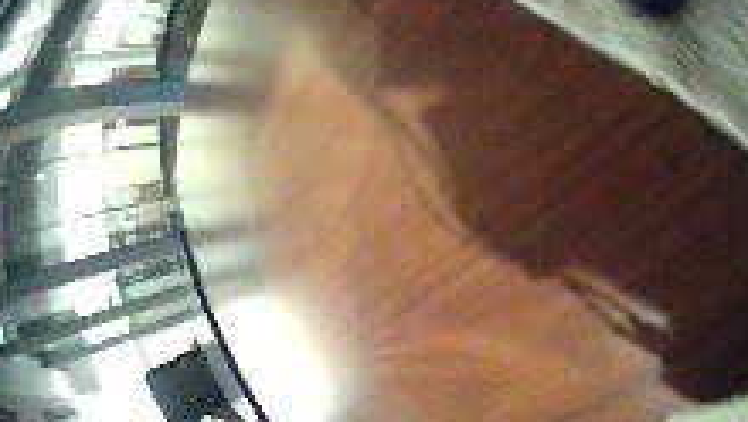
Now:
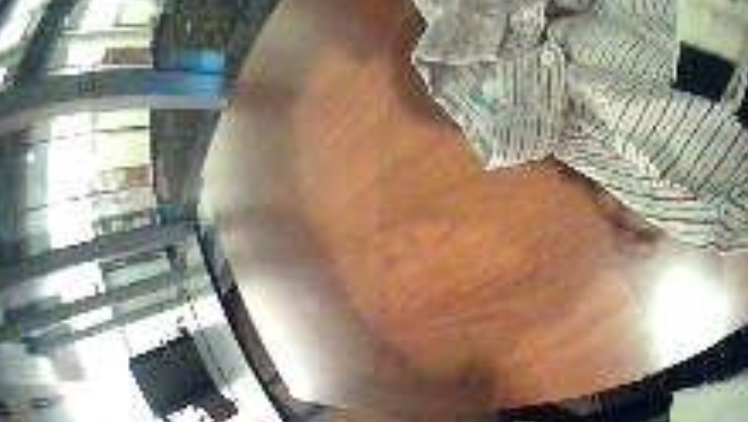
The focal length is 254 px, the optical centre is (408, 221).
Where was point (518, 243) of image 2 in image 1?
[472, 208]
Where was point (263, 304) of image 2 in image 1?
[224, 315]
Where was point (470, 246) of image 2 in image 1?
[387, 225]
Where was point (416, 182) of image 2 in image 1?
[308, 127]
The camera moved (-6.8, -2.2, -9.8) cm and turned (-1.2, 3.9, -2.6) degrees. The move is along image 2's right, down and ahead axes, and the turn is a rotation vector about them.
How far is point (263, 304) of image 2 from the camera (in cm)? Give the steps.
In image 1: (224, 315)
Lens distortion: too large to triangulate
Depth by eye ≈ 44.8 cm
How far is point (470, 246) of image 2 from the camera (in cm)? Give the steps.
In image 1: (387, 225)
Lens distortion: small
Corrected for the turn = (387, 225) rotated by (1.2, -3.9, 2.6) degrees = (369, 218)
Parallax in x = 369 - 470 = -101 px
Pixels from centre = 369 - 408 = -39 px
Depth = (focal length · move right - pixels from centre · move ahead) / parallax = (254 · (-6.8) - (-39) · (-9.8)) / (-101) = (-1727.2 - 382.2) / (-101) = -2109.4 / (-101) = 20.9 cm
